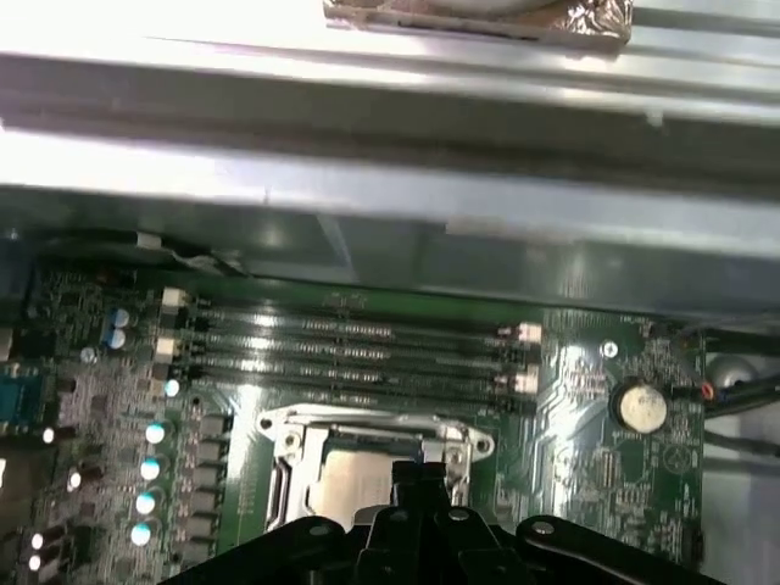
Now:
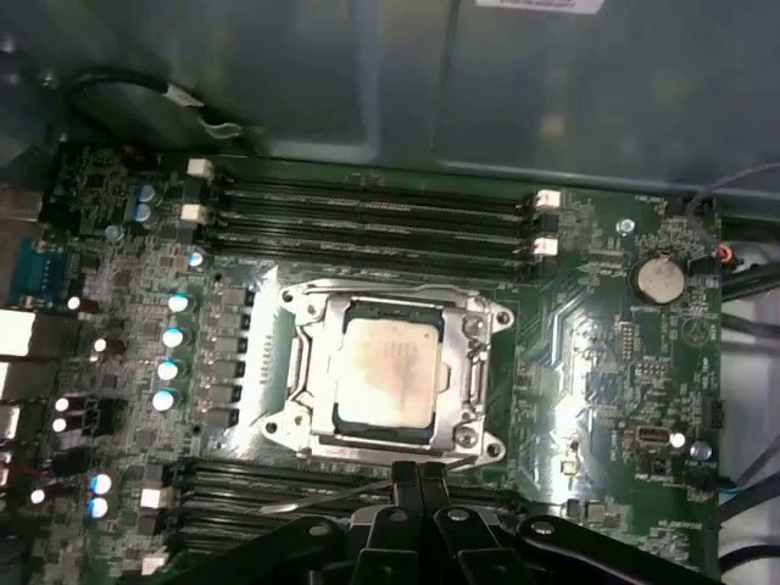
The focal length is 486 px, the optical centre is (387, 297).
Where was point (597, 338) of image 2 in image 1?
[578, 465]
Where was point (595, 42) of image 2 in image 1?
[571, 252]
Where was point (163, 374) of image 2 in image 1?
[141, 508]
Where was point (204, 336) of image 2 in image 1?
[182, 463]
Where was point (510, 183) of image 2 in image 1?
[492, 305]
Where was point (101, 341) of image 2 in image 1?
[77, 473]
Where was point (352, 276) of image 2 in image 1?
[332, 401]
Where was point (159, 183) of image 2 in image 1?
[135, 302]
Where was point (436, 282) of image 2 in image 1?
[416, 408]
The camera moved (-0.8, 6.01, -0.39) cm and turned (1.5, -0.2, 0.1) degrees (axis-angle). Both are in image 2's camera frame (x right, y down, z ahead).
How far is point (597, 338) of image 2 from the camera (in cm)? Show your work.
In image 1: (578, 465)
Lens distortion: small
With the camera's turn undone = (578, 465) rotated by (-1.5, 0.2, -0.1) degrees = (582, 479)
Disparity in y = 479 − 338 = 141 px
Pixels from centre = 479 − 297 = 182 px
Depth = (focal length × move down − pixels from centre × move ahead) ÷ disparity = (486 × 6.01 − 182 × (-0.39)) ÷ 141 = (2920.86 − (-70.98)) ÷ 141 = 2991.84 ÷ 141 = 21.2 cm
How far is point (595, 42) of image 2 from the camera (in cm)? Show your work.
In image 1: (571, 252)
Lens distortion: small
With the camera's turn undone = (571, 252) rotated by (-1.5, 0.2, -0.1) degrees = (572, 264)
Disparity in y = 264 − 42 = 222 px
Pixels from centre = 264 − 297 = -33 px
Depth = (focal length × move down − pixels from centre × move ahead) ÷ disparity = (486 × 6.01 − (-33) × (-0.39)) ÷ 222 = (2920.86 − 12.87) ÷ 222 = 2907.99 ÷ 222 = 13.1 cm
